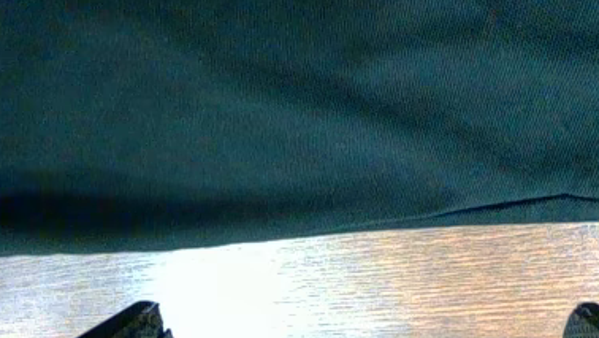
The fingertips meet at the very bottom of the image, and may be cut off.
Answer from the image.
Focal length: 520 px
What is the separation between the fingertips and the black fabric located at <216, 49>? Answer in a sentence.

The straight-line distance between the gripper tips and the black fabric located at <216, 49> is 0.113 metres.

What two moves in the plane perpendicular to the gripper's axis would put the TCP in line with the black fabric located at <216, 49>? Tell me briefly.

Move the gripper 0.050 metres left and 0.027 metres up.

